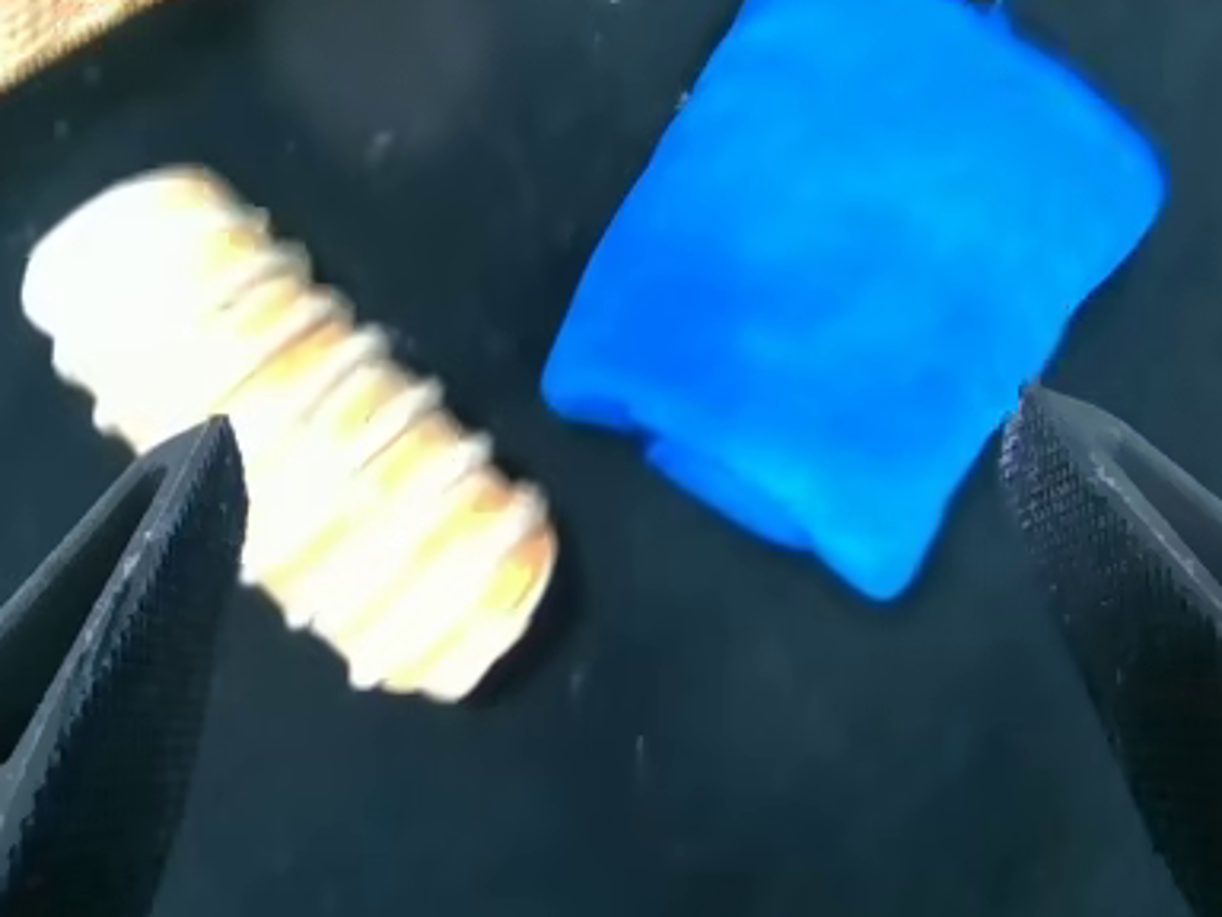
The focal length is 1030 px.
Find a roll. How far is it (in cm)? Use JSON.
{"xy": [291, 476], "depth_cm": 23.6}
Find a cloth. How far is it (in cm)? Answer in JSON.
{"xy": [863, 221], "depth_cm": 26.3}
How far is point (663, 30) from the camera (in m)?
0.294
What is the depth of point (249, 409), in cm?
23.5
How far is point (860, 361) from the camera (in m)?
0.252
